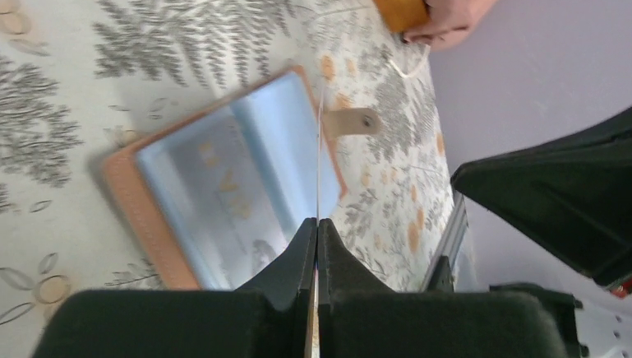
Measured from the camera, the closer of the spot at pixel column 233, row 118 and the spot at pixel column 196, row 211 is the spot at pixel column 196, row 211.
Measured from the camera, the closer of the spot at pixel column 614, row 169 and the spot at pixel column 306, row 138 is the spot at pixel column 614, row 169.
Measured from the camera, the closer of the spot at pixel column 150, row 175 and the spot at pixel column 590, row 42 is the spot at pixel column 150, row 175.
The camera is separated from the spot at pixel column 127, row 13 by 6 in.
